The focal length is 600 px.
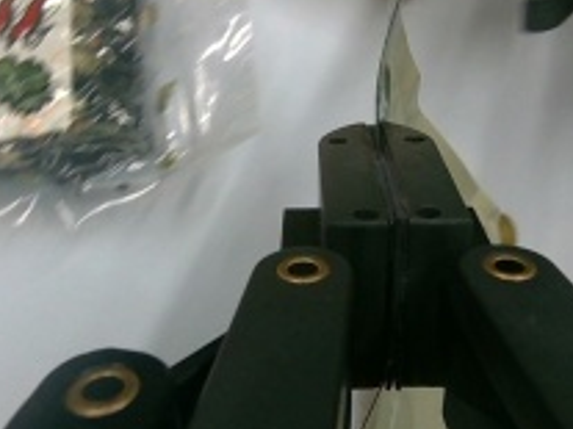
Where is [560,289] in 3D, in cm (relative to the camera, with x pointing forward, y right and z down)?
(7.1, 3.4, 0.9)

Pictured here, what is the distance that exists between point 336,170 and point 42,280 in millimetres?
167

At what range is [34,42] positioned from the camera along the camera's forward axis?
0.901 ft

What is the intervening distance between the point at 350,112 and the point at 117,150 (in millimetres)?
107

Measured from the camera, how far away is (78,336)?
0.223m

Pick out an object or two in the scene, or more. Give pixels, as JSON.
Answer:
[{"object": "thin pouch", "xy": [397, 37]}]

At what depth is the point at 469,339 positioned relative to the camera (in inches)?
2.86

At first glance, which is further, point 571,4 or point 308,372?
point 571,4

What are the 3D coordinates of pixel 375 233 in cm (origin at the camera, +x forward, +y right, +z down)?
(8.6, 1.3, 0.3)

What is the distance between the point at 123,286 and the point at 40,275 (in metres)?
0.032

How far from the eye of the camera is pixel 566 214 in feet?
0.847

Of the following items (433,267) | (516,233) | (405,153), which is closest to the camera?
(433,267)

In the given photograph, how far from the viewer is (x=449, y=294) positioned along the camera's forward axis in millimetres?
84

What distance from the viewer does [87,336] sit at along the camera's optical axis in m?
0.223

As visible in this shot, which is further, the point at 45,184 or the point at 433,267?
the point at 45,184

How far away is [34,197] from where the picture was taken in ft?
0.766

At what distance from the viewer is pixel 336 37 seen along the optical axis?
309 millimetres
